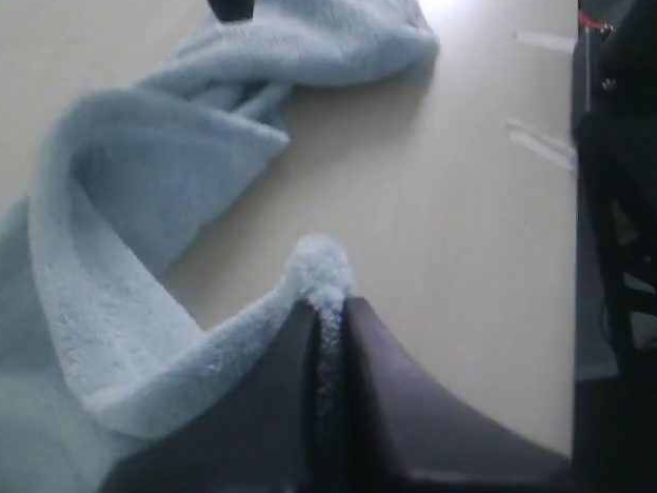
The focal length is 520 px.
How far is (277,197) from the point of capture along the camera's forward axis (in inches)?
14.09

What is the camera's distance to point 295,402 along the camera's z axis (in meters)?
0.074

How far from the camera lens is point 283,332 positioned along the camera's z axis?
99 millimetres

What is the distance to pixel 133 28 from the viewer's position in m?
0.428

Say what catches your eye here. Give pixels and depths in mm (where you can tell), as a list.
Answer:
- table (457,204): 367 mm
- towel (153,215)

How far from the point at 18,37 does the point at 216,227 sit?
0.801 ft

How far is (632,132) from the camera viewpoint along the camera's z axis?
403 millimetres

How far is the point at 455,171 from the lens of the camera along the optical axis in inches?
15.12

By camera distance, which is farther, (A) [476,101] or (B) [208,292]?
(A) [476,101]

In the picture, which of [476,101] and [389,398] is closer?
[389,398]

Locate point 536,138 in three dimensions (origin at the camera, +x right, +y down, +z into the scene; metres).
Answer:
(0.164, -0.085, 0.409)

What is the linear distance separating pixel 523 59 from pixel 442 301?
263mm

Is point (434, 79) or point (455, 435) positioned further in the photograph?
point (434, 79)

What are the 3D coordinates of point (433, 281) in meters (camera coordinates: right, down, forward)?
(0.067, 0.022, 0.333)

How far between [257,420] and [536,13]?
1.781ft

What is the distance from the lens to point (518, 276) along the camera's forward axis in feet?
1.116

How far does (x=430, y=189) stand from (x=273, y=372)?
30.7 centimetres

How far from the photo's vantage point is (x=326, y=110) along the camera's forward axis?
40.6cm
